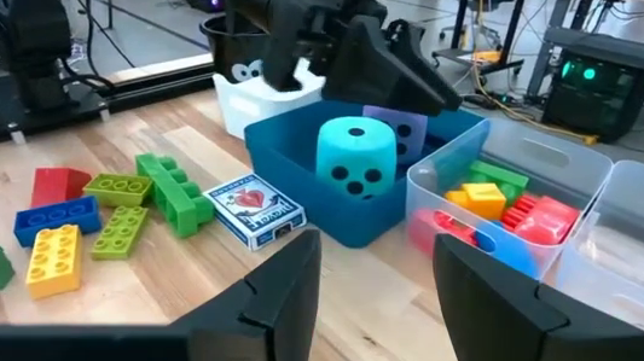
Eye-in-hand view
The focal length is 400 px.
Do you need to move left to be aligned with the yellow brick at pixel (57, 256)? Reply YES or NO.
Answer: YES
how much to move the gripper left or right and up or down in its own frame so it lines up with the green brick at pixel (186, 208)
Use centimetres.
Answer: Go 15.8 centimetres to the left and 10.1 centimetres down.
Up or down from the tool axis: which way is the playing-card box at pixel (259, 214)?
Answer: Move the gripper down.
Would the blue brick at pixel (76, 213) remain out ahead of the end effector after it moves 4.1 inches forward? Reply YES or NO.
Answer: YES
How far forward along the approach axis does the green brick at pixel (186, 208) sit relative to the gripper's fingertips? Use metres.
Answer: About 0.244 metres along the axis.
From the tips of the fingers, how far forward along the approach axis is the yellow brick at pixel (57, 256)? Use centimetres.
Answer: Close to 18.6 centimetres.
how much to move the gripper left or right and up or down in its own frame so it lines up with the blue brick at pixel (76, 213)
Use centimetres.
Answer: The sideways and vertical offset from the gripper's axis to the blue brick at pixel (76, 213) is 26.2 centimetres to the left and 10.5 centimetres down.
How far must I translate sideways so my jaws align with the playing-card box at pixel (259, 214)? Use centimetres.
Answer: Roughly 9.2 centimetres to the left.
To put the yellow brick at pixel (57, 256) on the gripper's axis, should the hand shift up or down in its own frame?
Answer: Shift down.
